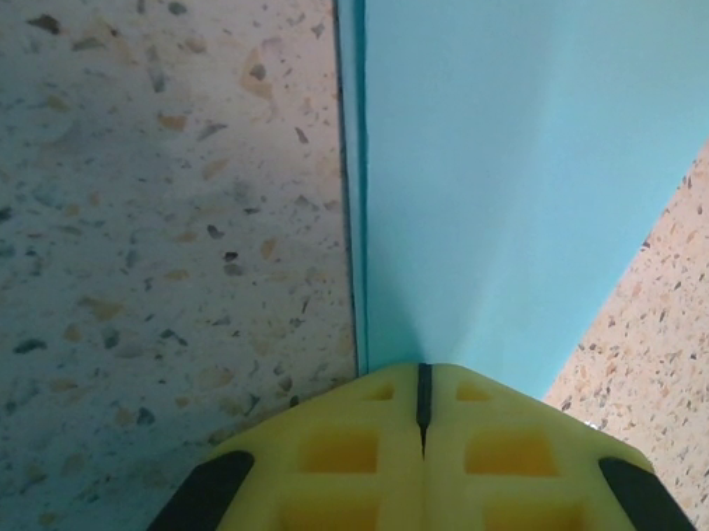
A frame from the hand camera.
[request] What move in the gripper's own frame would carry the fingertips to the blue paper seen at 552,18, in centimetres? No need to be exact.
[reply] 2 cm right / 6 cm up / 3 cm forward.
